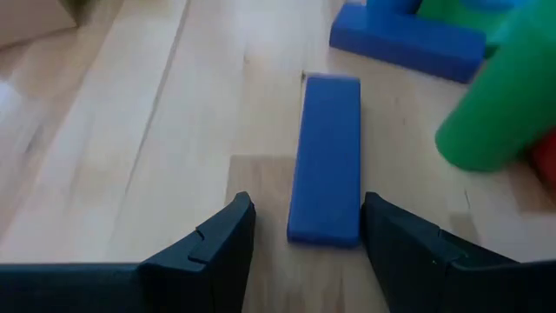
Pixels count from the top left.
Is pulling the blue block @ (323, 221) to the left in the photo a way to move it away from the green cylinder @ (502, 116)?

yes

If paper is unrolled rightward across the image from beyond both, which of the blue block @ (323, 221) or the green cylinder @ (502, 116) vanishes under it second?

the green cylinder

